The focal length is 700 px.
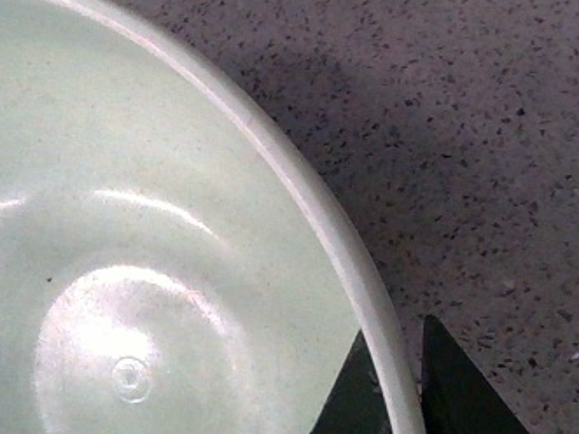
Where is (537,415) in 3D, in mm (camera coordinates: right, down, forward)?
(74, 59, 208)

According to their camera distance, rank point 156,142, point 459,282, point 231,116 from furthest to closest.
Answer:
point 459,282, point 156,142, point 231,116

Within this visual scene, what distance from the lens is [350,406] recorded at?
7.9 centimetres

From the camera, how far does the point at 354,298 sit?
0.259 ft

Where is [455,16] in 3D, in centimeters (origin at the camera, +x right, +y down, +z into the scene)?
(5.7, -6.9, 23.4)

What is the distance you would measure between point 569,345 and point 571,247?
3.0 cm

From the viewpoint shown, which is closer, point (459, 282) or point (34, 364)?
point (34, 364)

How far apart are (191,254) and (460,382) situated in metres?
0.068

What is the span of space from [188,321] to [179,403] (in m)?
0.017

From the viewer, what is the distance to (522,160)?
22.0 centimetres

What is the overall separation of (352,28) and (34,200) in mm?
142

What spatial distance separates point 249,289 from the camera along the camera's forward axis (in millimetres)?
132

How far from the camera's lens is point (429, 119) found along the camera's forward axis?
0.231 m

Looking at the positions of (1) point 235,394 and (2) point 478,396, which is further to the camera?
(1) point 235,394

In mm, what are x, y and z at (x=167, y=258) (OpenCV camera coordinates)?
(-24, 8, 139)

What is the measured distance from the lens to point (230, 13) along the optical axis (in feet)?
0.861

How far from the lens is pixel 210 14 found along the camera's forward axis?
0.265 meters

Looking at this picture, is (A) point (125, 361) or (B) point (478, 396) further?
(A) point (125, 361)

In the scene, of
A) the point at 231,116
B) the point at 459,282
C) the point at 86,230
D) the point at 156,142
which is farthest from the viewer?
the point at 459,282

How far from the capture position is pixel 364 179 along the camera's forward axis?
0.235 metres

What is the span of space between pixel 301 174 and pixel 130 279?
76mm

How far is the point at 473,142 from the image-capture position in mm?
226
